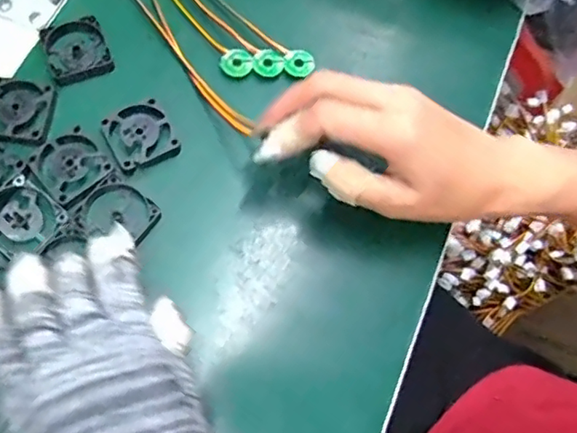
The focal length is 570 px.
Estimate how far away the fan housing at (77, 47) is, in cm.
37.4
